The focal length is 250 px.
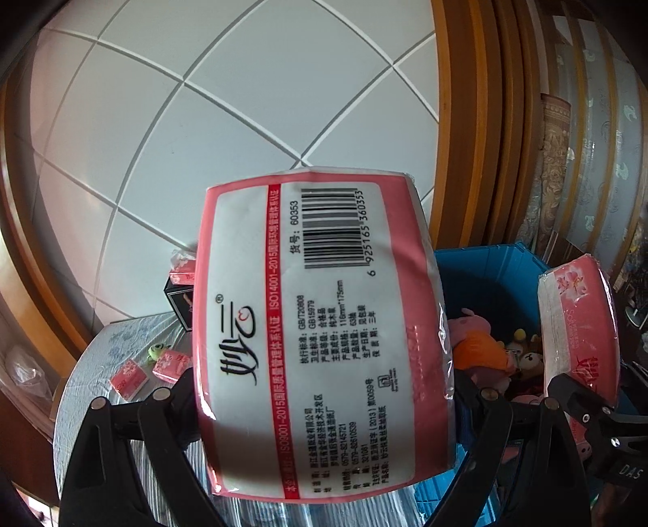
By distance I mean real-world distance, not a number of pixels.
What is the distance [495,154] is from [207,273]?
88.9 centimetres

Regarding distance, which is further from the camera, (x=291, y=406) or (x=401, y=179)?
(x=401, y=179)

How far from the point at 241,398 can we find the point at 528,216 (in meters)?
1.22

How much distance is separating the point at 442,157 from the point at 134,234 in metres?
1.01

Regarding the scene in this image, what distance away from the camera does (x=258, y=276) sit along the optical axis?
76 mm

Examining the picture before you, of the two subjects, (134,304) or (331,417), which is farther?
(134,304)

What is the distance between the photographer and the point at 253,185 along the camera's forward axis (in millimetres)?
87

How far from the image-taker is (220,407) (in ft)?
0.21

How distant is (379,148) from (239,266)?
2.444 feet

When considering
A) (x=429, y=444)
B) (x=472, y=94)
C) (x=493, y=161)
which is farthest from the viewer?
(x=493, y=161)

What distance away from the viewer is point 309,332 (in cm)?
7.2

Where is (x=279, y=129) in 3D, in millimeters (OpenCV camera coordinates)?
(-121, -394, 589)

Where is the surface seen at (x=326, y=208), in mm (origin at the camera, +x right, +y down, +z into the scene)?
(1, -23, 84)

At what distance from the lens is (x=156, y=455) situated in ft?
0.13

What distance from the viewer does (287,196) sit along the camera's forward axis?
0.09m

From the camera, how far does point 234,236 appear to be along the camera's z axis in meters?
0.08

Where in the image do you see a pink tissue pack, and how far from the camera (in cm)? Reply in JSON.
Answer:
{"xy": [316, 324], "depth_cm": 7.2}

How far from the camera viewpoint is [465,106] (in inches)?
20.99
